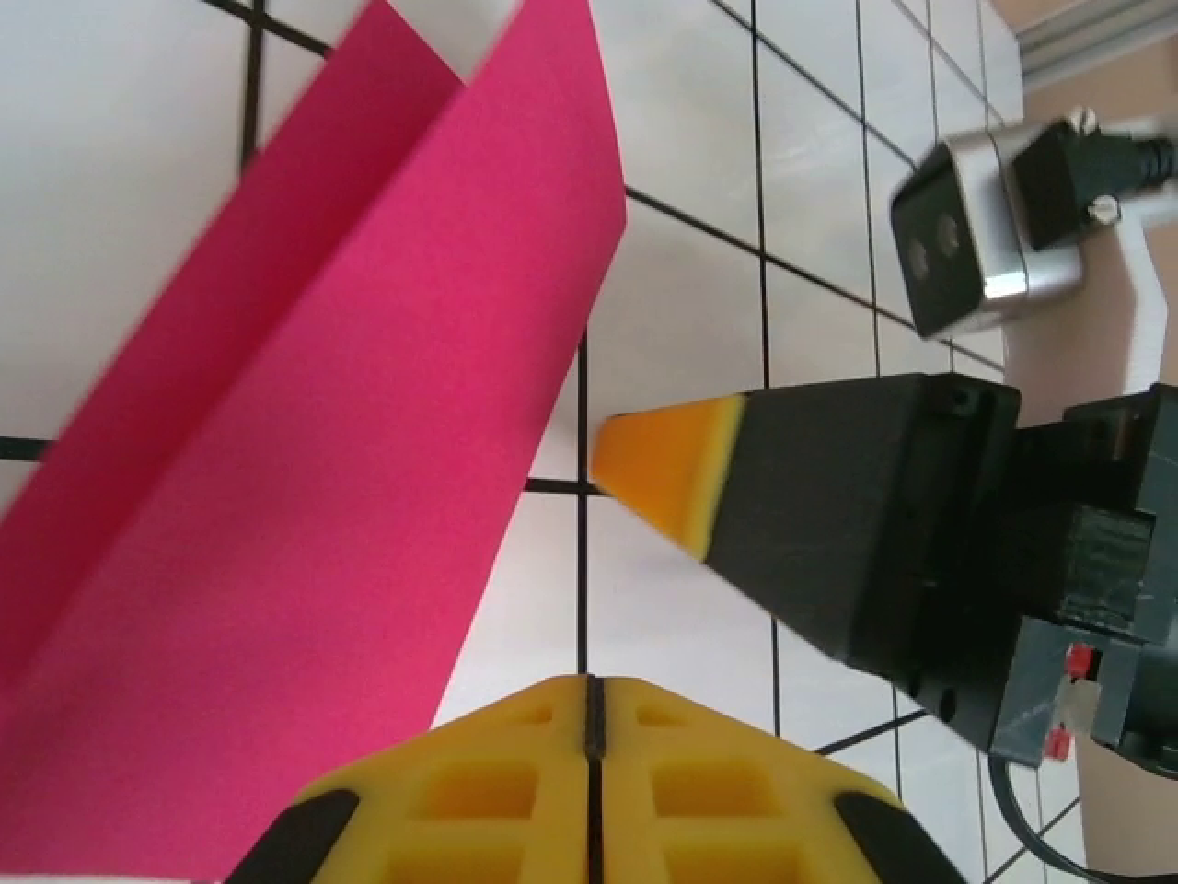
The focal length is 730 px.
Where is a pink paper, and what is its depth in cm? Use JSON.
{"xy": [247, 553], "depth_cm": 12.4}
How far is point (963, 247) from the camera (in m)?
0.165
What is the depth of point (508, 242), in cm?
16.1
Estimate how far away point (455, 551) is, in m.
0.167
